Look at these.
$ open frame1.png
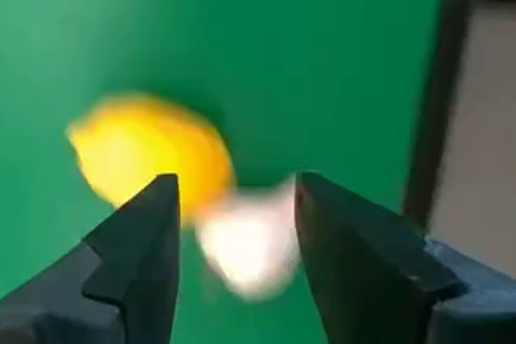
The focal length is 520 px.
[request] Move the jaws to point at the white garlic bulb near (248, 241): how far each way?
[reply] Right 2cm; down 8cm.
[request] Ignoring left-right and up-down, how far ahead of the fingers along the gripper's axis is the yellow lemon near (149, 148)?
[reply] 10cm.
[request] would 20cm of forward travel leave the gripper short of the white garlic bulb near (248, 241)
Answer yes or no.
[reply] No.
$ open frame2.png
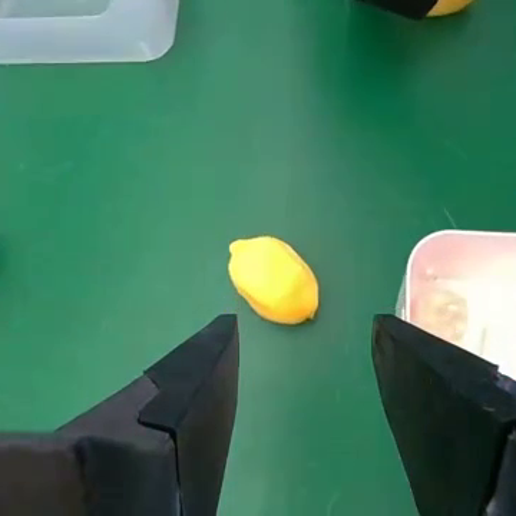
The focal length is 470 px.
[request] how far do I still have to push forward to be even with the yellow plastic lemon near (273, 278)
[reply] 18cm.
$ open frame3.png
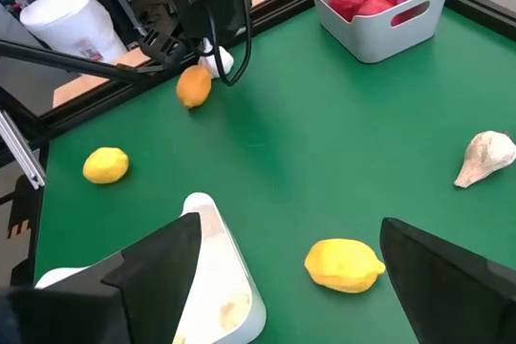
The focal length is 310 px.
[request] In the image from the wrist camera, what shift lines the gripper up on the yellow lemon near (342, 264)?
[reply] Right 6cm; down 11cm.
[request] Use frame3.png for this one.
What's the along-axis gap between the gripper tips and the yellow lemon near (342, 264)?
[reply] 13cm.
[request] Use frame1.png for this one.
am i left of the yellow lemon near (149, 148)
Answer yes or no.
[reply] No.
